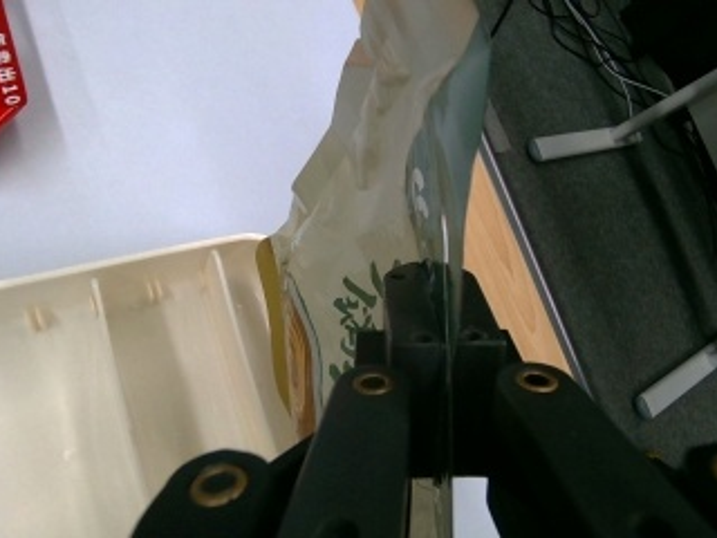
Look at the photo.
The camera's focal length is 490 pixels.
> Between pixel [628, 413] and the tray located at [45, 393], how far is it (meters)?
Just about 1.427 meters.
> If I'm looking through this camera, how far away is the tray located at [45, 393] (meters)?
Looks like 0.227 meters.
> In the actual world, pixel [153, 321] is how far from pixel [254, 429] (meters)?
It comes to 0.076 meters.
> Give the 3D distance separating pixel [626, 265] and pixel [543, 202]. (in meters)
About 0.348 meters.
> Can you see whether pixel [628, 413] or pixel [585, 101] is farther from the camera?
It's pixel [585, 101].
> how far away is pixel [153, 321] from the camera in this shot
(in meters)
Somewhere near 0.252 meters.
